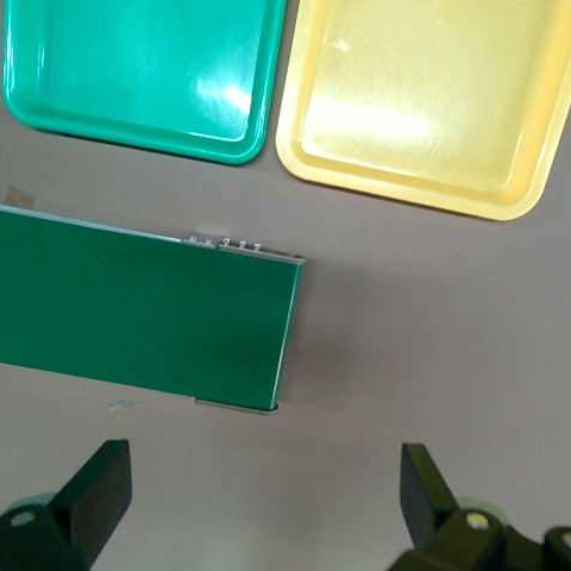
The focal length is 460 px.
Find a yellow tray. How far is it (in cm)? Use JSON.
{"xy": [428, 95], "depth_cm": 45.0}
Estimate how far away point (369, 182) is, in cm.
45.0
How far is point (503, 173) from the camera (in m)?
0.467
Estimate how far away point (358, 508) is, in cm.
56.3
